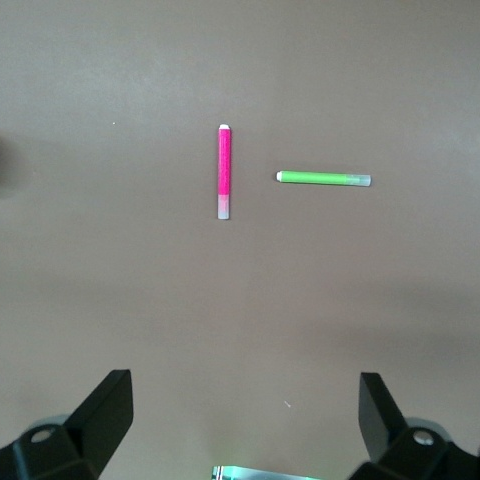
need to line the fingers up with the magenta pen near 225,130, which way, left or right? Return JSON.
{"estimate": "left"}
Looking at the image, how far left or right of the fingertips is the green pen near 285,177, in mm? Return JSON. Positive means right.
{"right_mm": 29}
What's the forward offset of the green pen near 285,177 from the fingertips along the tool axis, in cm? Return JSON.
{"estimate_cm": 40.3}
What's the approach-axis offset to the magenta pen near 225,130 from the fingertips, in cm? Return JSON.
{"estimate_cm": 40.4}
